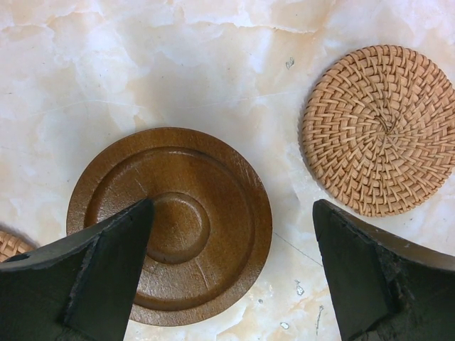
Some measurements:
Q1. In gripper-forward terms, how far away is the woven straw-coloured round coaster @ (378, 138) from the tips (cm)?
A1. around 3.7 centimeters

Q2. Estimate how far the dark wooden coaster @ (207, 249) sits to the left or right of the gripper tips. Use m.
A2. left by 0.014 meters

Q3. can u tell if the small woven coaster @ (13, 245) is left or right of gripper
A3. left

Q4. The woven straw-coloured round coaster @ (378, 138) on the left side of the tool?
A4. no

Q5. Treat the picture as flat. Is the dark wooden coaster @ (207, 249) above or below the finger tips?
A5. below

